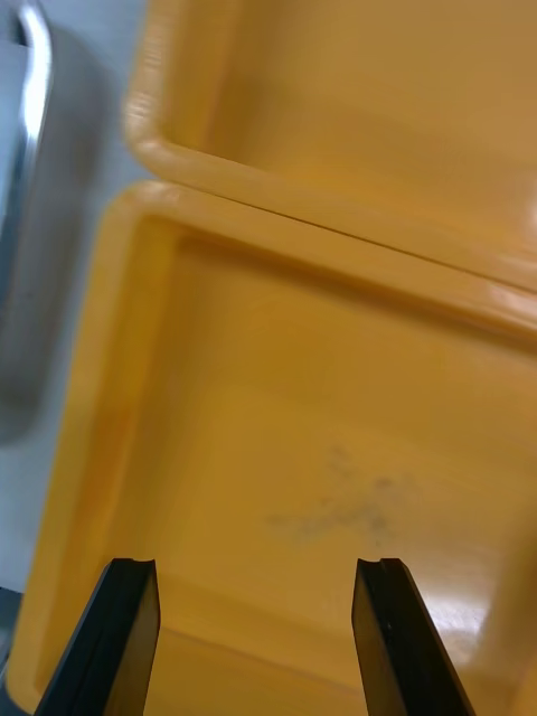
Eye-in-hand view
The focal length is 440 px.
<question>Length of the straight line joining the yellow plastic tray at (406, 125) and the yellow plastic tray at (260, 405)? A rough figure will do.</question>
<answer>0.18 metres</answer>
